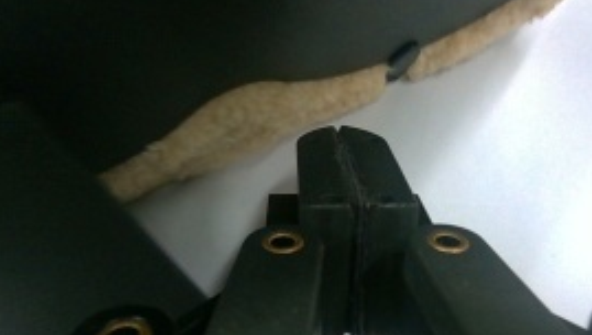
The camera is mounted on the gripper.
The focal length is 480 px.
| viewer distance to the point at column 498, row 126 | 13.4 centimeters. |
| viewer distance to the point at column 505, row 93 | 14.0 centimeters. |
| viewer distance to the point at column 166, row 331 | 6.0 centimeters. |
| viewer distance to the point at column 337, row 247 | 8.2 centimeters. |
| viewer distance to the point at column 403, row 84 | 13.8 centimeters. |
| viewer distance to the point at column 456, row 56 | 14.2 centimeters. |
